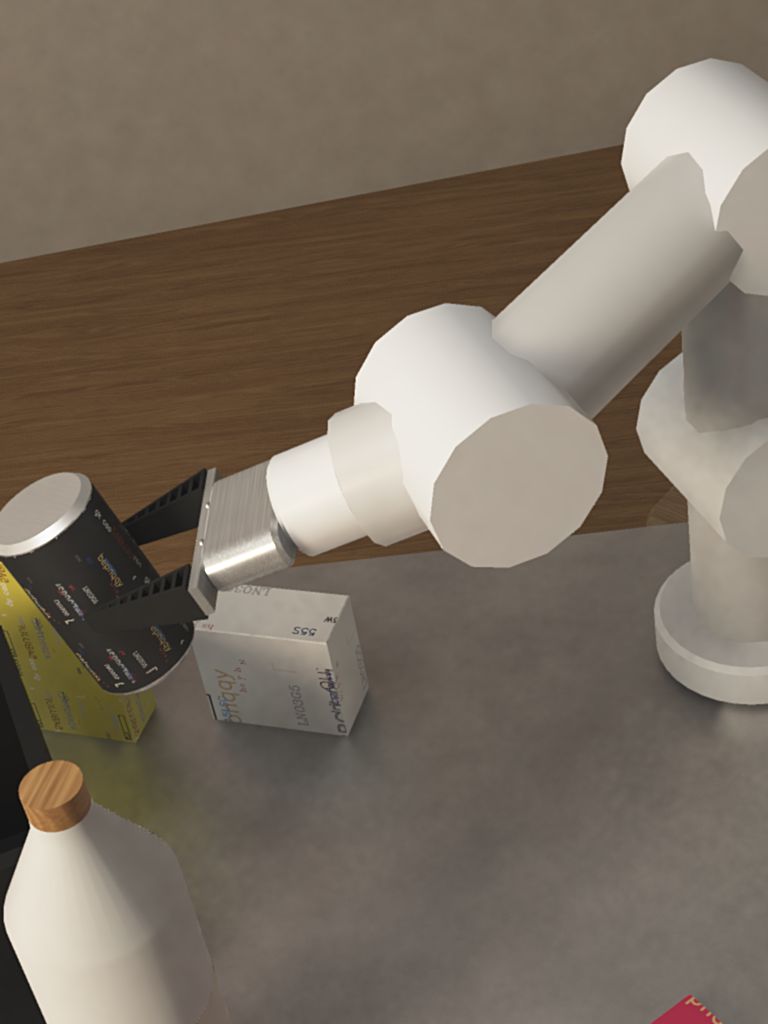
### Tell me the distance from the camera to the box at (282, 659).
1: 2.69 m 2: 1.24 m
2: 1.24 m

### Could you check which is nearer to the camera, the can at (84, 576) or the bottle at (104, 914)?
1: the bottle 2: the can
1: the bottle

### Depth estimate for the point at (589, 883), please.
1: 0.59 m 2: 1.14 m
2: 1.14 m

